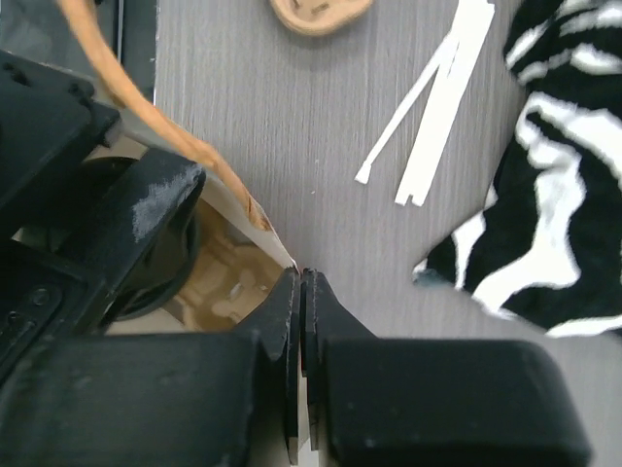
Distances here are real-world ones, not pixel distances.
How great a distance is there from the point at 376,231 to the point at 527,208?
6.26 inches

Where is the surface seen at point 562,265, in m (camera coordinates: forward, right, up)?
(0.368, 0.244, -0.031)

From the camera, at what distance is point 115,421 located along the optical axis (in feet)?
0.10

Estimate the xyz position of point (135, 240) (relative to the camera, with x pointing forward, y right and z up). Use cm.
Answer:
(10.9, -5.1, -0.2)

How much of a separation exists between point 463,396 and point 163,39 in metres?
0.45

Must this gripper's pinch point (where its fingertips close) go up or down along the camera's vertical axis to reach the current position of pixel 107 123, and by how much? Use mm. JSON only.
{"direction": "up", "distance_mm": 50}

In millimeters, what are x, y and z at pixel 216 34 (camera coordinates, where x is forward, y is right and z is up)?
(395, -101, 207)

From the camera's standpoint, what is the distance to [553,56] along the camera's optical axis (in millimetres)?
384

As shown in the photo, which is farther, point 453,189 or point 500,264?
point 453,189

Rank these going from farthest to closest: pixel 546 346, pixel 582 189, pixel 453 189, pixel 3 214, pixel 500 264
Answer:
pixel 546 346 → pixel 453 189 → pixel 500 264 → pixel 582 189 → pixel 3 214

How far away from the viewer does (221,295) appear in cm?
37.3

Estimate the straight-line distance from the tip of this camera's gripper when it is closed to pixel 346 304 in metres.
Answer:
0.30

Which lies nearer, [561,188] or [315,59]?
[561,188]

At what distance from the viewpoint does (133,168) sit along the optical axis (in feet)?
0.40

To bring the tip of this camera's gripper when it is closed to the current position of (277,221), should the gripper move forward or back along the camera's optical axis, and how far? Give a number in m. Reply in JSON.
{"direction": "forward", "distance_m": 0.270}

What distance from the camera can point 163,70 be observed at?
389 mm

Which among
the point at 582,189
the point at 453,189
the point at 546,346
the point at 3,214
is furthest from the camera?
the point at 546,346

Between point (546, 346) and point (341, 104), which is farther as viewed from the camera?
point (546, 346)

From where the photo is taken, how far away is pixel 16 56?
0.11 metres

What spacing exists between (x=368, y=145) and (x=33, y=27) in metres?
0.35

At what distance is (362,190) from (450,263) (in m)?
0.13

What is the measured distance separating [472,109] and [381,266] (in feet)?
0.70

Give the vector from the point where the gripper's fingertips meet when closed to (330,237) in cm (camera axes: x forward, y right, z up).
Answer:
(28.1, 2.4, 1.3)

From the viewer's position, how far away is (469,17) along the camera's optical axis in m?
0.43

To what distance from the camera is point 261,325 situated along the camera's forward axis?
0.09 meters

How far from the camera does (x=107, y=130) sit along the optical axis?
109mm

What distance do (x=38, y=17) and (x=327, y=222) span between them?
349 millimetres
